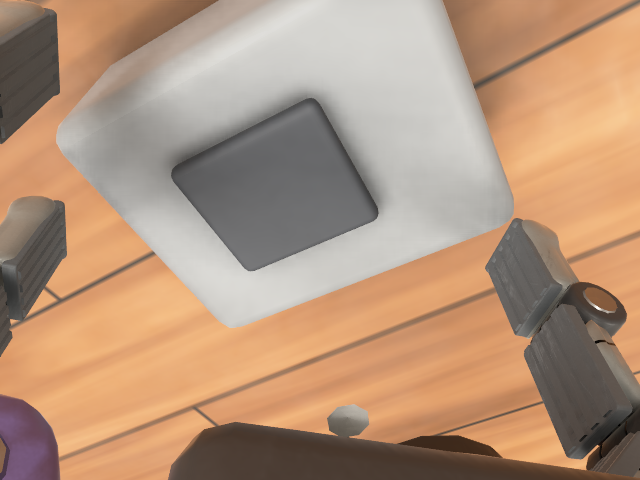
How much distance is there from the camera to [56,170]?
0.23 m

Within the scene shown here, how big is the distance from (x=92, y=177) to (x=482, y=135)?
0.393 ft

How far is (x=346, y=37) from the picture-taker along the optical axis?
0.14m

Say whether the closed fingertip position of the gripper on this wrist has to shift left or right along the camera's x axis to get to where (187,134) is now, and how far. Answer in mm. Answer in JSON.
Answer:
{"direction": "left", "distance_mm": 32}

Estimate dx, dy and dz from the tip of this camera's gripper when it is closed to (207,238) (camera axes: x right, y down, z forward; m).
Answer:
(-0.031, 0.012, 0.025)

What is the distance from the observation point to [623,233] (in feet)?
0.83

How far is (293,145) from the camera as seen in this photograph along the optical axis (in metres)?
0.15

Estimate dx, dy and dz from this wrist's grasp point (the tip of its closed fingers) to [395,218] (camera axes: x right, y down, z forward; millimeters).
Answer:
(32, 5, 20)

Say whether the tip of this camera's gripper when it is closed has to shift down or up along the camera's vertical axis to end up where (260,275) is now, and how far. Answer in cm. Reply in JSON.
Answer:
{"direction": "down", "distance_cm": 2.5}

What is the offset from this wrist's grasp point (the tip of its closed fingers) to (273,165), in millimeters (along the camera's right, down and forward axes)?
(-6, -10, -1)

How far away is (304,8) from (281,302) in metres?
0.10

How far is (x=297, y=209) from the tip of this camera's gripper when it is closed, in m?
0.009

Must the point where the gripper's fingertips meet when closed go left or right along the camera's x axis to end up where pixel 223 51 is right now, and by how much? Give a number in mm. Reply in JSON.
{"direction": "left", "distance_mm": 19}

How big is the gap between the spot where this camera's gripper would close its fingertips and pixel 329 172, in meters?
0.01

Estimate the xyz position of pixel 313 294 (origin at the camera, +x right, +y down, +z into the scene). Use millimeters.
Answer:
(-2, 20, 195)

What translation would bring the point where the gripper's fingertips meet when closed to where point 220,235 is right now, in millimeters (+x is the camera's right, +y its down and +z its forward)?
(-25, 11, 15)

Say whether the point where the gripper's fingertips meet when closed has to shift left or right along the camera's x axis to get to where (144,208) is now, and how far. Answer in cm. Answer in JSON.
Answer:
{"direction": "left", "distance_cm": 4.9}

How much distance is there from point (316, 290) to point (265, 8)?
0.10 metres

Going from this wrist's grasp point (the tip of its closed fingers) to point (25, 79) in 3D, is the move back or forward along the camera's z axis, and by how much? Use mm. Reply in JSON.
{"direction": "back", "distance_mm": 40}

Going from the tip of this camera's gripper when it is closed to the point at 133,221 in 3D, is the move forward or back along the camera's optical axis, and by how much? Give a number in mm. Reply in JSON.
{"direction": "forward", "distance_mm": 21}
